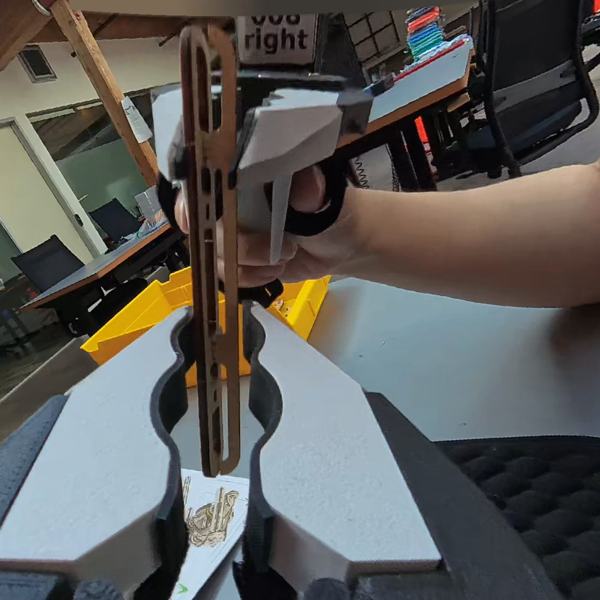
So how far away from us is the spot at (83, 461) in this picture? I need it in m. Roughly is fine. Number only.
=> 0.07
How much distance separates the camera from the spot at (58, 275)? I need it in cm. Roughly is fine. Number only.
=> 286
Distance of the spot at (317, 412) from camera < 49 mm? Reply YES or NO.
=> NO
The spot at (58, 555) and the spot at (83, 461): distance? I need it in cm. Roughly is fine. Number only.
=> 2
